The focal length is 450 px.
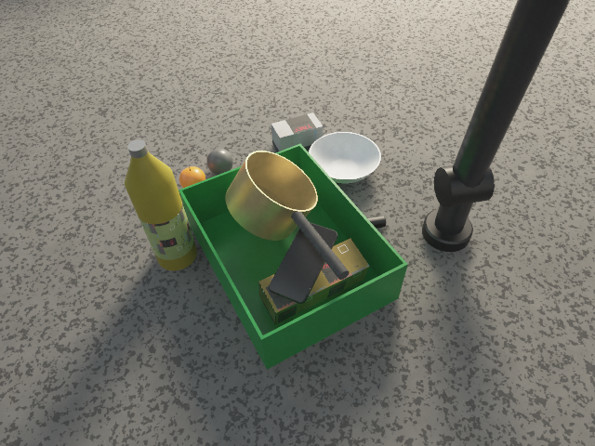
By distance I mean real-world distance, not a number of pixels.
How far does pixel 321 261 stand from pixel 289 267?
0.061 meters

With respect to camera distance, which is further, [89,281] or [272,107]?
[272,107]

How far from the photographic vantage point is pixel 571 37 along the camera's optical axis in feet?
5.223

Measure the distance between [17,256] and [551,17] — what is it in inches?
43.45

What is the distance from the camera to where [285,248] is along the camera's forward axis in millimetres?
1011

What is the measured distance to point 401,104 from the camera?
135.8 cm

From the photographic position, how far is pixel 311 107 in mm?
1359

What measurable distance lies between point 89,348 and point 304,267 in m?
0.439

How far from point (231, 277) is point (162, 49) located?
1024mm

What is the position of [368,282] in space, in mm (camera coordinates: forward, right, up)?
(809, 127, -107)

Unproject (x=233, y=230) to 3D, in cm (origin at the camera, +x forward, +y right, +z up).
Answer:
(104.8, -14.7, -1.8)

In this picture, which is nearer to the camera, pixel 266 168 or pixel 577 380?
pixel 577 380

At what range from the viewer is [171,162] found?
3.978 ft

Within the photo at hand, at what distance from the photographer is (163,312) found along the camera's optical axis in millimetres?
916

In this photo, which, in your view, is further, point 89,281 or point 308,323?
point 89,281

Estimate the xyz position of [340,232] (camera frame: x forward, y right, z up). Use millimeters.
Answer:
(1037, 99, -22)

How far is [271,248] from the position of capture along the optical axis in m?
1.012

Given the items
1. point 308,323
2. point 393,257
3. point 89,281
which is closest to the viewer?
point 308,323

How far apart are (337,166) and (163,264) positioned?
50.2 cm

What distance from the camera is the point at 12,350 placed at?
34.22 inches

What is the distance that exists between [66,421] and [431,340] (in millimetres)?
668

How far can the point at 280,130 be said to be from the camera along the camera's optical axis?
1175mm

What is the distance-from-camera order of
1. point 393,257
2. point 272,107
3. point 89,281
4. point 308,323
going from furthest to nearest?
point 272,107
point 89,281
point 393,257
point 308,323
